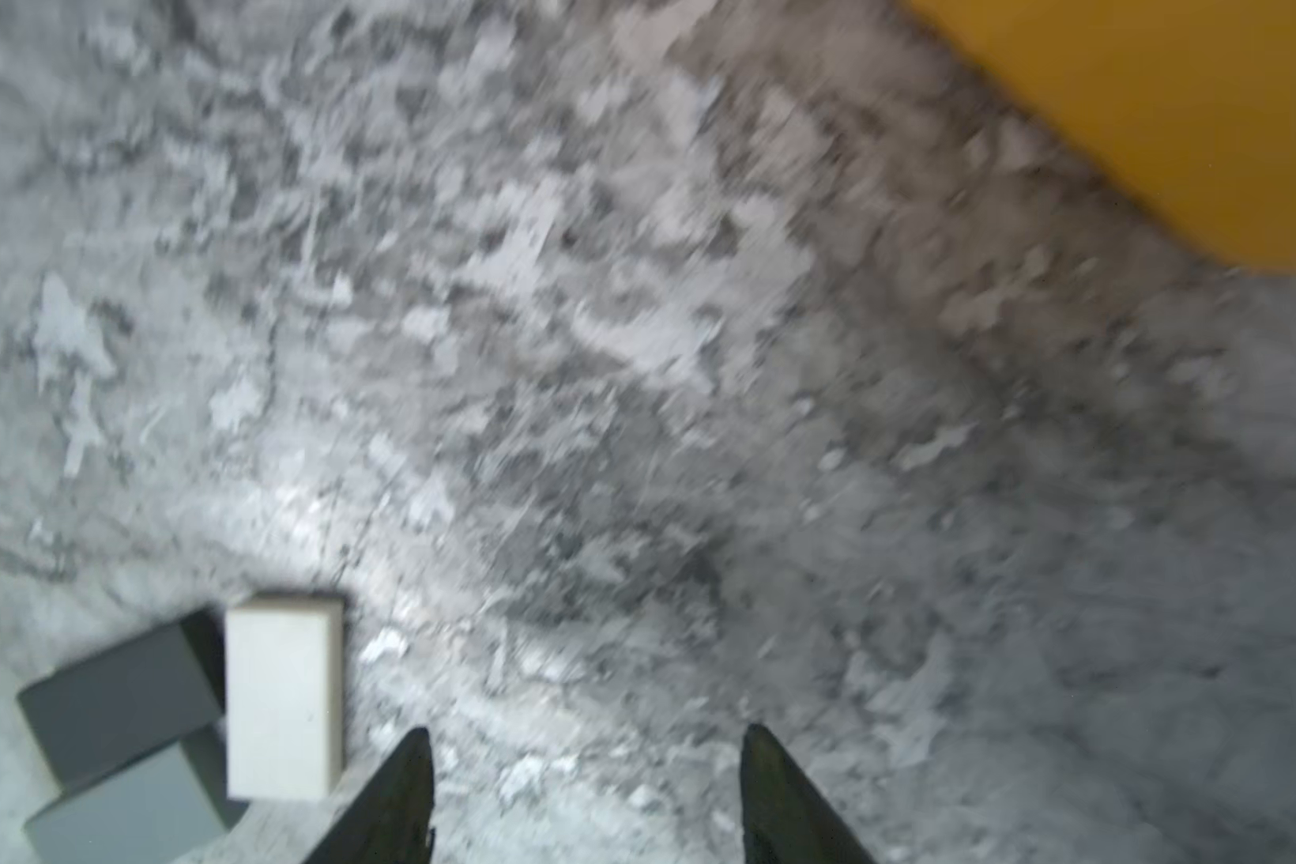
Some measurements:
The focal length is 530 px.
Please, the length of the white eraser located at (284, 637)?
About 47 mm.
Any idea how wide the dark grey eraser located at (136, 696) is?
About 26 mm.
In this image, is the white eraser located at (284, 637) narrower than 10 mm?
No.
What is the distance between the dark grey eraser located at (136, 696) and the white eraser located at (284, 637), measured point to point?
About 40 mm.
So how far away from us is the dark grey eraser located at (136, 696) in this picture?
About 131 mm.
